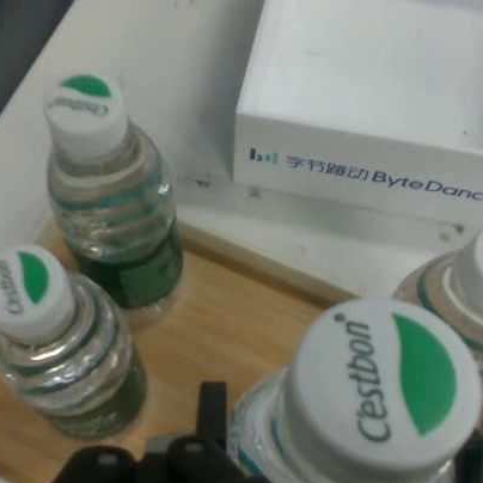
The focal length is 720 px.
Operator: the green-and-white cap at 85,112 how wide
(Unit: cm)
Robot: 3.1 cm
Operator: Straight-line distance, the white cap at 26,301 to the green-and-white cap at 85,112 (cm)?
Robot: 8.3 cm
